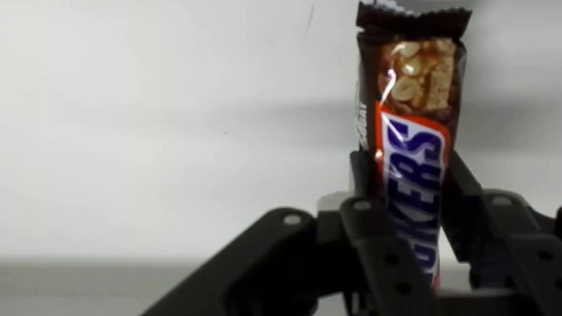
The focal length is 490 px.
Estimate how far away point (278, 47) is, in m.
0.19
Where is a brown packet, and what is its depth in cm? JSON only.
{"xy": [410, 46], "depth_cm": 13.9}
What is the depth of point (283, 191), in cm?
27.2
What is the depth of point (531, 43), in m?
0.18
